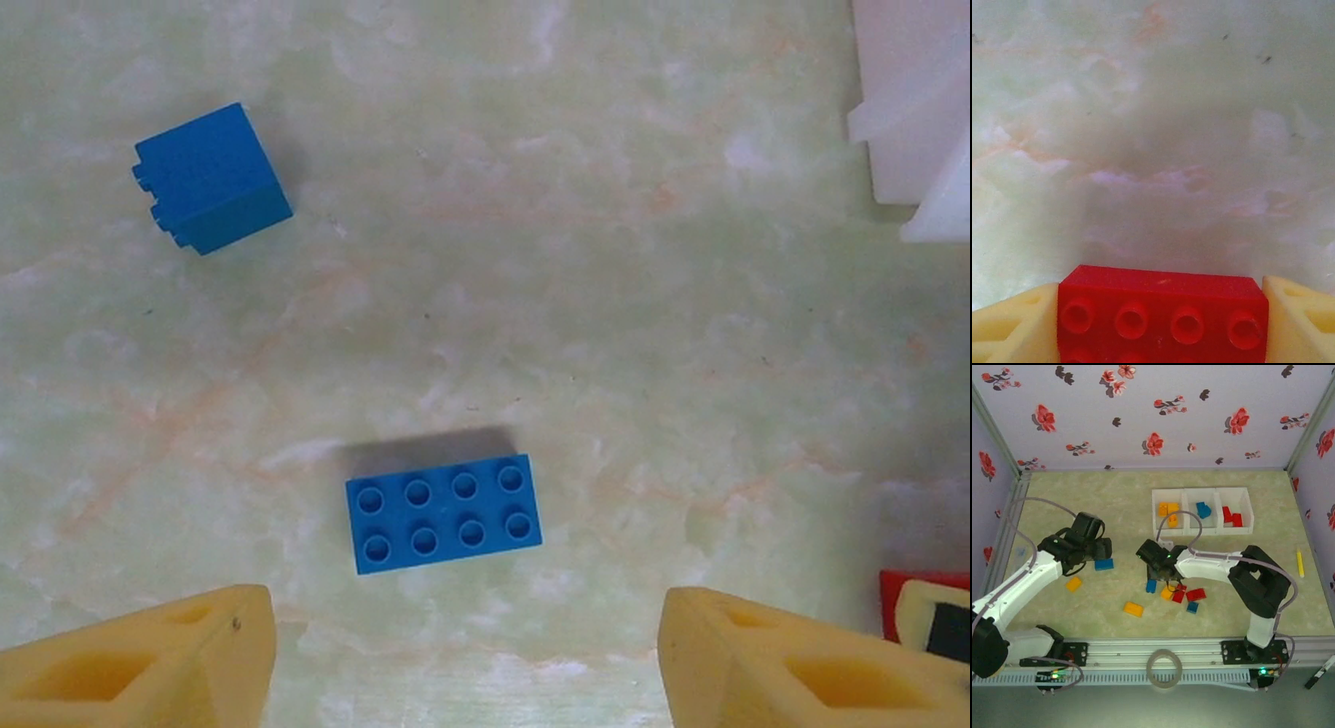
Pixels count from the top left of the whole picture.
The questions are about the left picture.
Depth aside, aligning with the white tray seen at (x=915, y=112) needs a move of 16.9 cm to the right and 4.7 cm up.
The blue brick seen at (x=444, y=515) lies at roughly 21.4 cm from the camera.
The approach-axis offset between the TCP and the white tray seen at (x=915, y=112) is 19.1 cm.
